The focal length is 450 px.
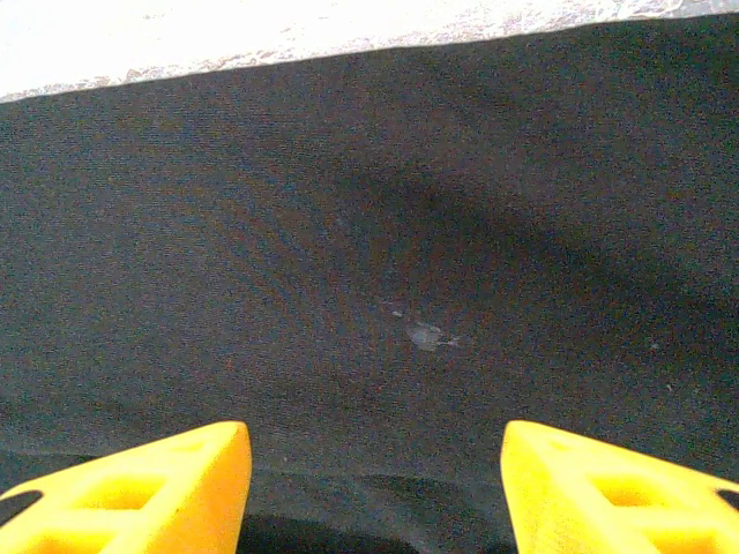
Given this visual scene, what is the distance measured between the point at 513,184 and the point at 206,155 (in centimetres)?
9.6

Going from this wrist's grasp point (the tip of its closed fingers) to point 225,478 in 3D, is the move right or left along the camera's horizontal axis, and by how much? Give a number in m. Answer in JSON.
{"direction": "left", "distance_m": 0.027}

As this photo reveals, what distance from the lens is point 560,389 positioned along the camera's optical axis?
0.403ft

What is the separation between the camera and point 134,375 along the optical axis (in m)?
0.17

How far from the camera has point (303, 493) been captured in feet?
0.50

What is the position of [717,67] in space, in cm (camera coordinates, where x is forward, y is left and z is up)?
(10.2, -7.9, 4.7)

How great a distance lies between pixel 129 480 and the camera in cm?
7.1

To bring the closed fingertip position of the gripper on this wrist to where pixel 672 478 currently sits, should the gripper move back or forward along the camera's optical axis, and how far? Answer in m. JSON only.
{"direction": "back", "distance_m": 0.026}

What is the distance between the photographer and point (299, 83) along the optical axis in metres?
0.13

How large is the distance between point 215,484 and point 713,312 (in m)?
0.12

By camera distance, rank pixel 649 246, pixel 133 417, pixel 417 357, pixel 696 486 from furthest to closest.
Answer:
pixel 133 417 > pixel 417 357 > pixel 649 246 > pixel 696 486

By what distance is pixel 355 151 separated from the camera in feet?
0.43

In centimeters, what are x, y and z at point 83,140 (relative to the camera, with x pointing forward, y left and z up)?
(15.9, 10.3, 4.7)

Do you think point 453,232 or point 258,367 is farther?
point 258,367

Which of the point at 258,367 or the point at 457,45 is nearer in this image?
the point at 457,45

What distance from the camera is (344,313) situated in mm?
138

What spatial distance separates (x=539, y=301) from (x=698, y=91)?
6.1cm

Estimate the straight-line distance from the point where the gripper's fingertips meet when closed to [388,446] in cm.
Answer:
5.1

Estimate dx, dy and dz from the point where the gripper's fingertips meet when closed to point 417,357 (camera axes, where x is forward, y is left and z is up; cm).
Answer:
(4.0, -1.2, 1.0)

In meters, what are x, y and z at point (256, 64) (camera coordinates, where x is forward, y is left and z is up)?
(0.135, 0.035, 0.063)

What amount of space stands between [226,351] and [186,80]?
0.09m

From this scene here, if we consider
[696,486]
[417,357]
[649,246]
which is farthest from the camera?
[417,357]

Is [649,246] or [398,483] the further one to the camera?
[398,483]

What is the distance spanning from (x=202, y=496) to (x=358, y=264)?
3.06 inches

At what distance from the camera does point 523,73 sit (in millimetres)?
115

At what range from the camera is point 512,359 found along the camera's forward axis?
0.13m

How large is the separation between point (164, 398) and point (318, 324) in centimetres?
7.0
